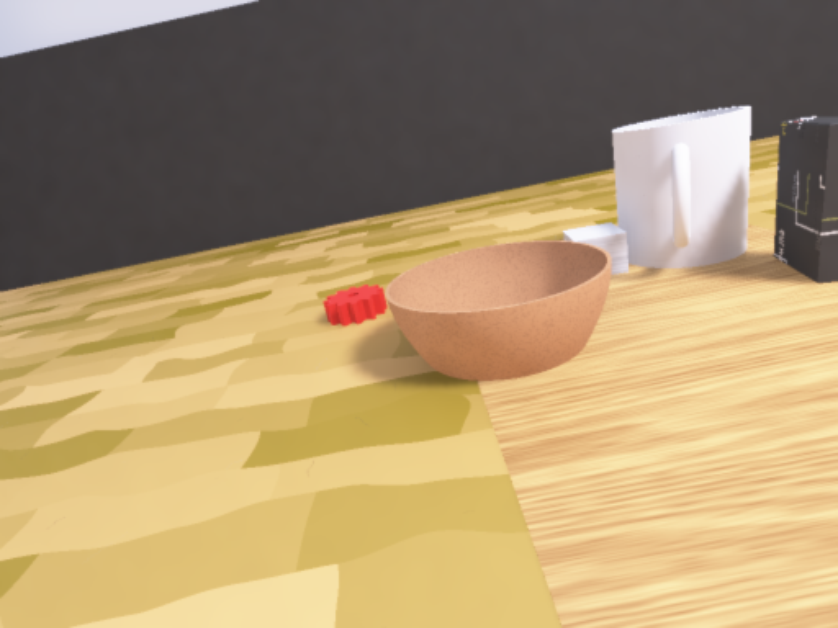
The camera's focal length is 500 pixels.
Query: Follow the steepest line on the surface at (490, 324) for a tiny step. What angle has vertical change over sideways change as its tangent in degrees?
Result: 81
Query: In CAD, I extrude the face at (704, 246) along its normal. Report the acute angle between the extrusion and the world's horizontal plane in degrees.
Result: 0
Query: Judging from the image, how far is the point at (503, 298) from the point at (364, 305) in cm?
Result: 10.5
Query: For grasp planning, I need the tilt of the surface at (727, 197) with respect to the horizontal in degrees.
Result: 90
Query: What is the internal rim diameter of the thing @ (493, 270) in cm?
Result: 12.0
